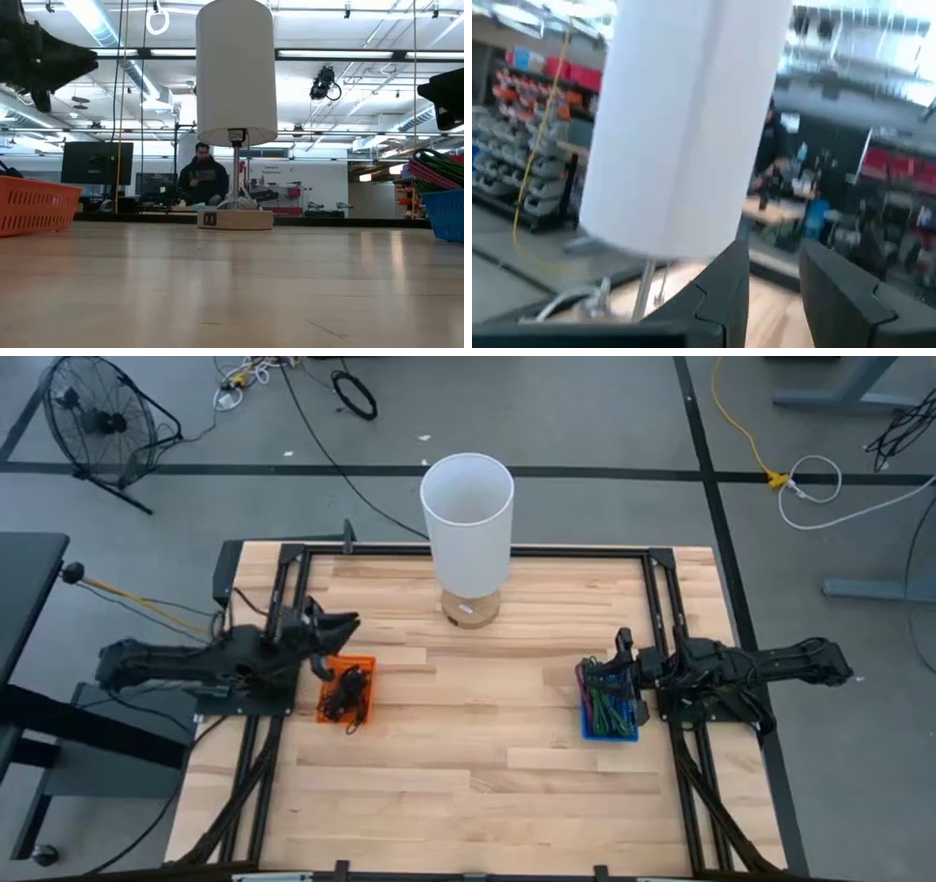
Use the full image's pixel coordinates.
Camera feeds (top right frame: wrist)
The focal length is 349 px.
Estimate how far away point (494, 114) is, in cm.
286.8
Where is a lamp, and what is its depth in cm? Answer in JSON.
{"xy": [684, 118], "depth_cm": 27.7}
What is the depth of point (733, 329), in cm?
7.2
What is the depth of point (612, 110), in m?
0.287
